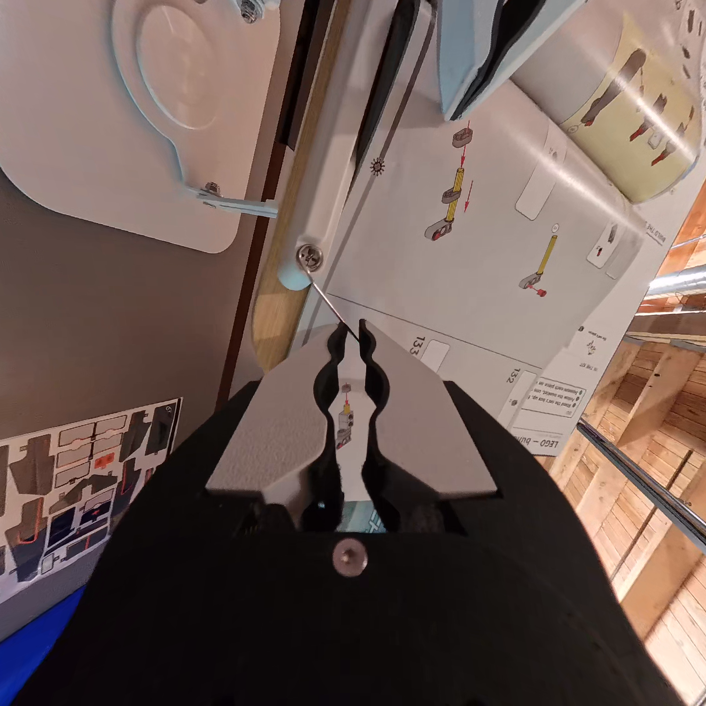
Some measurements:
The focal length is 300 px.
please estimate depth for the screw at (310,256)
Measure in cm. Depth: 12.6 cm.
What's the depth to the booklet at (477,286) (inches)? Looks like 6.6 in.
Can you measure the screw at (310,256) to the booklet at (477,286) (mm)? Looks like 98 mm.
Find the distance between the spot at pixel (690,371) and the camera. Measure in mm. 3315 mm.
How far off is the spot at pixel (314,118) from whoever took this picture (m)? The depth is 0.122 m.
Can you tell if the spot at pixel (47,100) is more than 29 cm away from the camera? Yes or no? no
